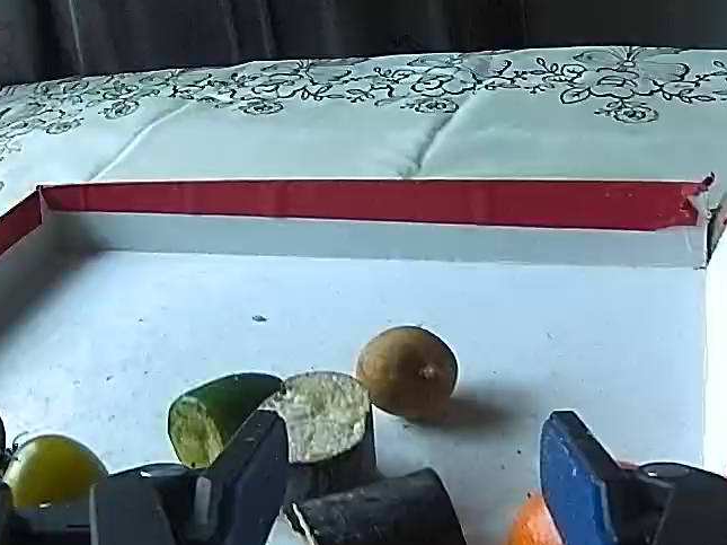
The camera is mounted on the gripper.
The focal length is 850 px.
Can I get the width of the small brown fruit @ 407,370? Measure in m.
0.031 m
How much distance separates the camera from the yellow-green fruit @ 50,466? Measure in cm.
21.3 cm
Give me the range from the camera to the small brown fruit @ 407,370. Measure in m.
0.252 m
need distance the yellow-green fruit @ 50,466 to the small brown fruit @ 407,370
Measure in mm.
109 mm
